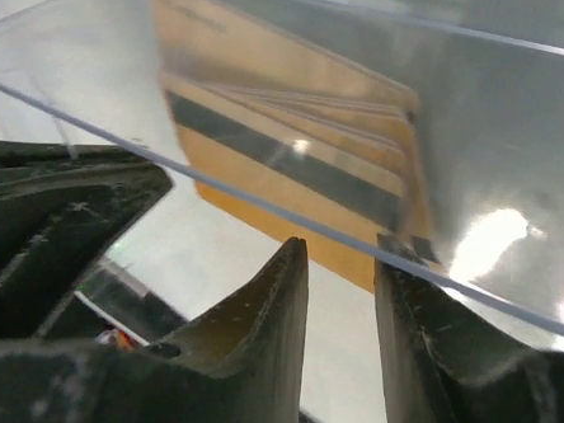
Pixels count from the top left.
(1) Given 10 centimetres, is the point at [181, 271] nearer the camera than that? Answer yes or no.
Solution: No
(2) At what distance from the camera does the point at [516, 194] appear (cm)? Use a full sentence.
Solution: Relative to the camera, the point at [516, 194] sits at a depth of 12.4 centimetres.
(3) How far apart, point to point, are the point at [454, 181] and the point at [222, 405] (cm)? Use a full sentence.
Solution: The distance from the point at [454, 181] to the point at [222, 405] is 9.9 centimetres.
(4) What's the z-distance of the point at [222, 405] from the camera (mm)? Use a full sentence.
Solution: The camera sees the point at [222, 405] at a depth of 49 millimetres.
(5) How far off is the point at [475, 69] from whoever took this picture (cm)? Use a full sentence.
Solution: The point at [475, 69] lies at roughly 11.0 centimetres from the camera.
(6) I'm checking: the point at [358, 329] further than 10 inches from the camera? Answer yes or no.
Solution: No
